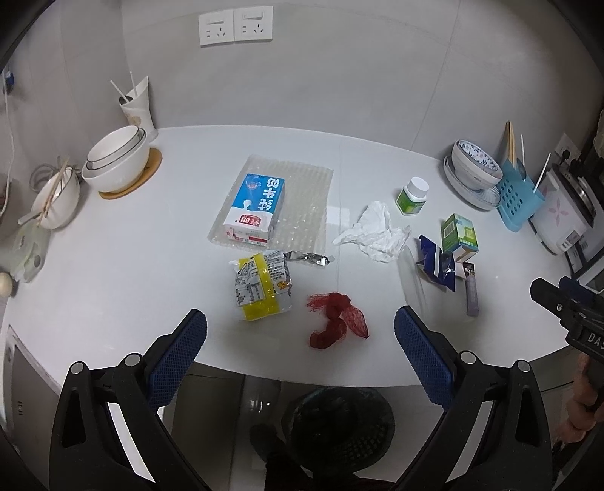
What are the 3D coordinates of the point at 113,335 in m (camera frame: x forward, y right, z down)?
(0.241, -0.276, 0.127)

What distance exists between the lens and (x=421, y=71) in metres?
0.344

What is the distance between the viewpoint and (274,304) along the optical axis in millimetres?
282

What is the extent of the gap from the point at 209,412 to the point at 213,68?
2.703 ft

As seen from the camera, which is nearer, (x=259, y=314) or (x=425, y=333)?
(x=425, y=333)

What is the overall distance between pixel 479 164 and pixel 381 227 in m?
0.314

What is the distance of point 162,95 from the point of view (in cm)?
44.3

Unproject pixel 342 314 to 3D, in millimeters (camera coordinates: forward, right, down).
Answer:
(278, 52, 80)

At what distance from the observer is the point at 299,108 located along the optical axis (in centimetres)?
48.3

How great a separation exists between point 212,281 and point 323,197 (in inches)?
9.30

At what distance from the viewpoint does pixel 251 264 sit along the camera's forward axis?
0.953ft

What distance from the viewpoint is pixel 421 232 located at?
0.382 metres

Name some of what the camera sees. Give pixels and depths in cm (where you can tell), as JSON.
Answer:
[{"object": "crumpled tissue", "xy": [378, 234], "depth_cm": 34.4}, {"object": "yellow wrapper", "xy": [262, 285], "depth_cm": 28.2}, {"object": "black bin", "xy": [338, 431]}, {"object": "white counter", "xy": [113, 272], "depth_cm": 29.4}, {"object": "milk carton", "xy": [253, 208], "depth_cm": 32.2}]

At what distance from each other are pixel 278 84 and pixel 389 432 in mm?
899

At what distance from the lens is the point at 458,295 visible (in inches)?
12.50

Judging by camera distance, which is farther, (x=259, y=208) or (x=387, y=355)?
(x=259, y=208)

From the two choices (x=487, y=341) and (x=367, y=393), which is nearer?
(x=487, y=341)

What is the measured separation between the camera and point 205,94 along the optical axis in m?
0.455
